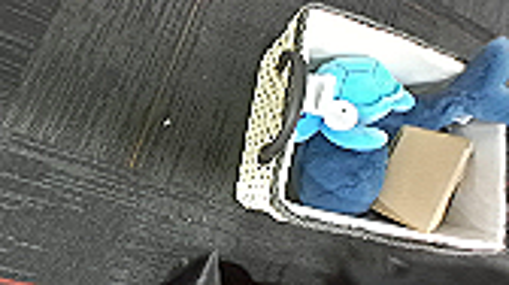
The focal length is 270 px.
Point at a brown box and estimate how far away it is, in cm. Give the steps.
Location: (419, 177)
Opposite edges: (404, 222), (438, 131)
Apparent size = √((438 - 404)² + (222 - 131)²) = 97 px
True size ≈ 13.5 cm
Distance = focal length × true size / apparent size = 270 × 13.5 / 97 = 37.6 cm
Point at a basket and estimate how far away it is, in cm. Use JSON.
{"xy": [262, 122], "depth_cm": 43.0}
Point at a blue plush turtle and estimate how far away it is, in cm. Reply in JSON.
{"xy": [349, 98], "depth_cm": 39.9}
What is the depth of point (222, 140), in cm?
48.4
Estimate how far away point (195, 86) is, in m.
0.481
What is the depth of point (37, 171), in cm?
39.9
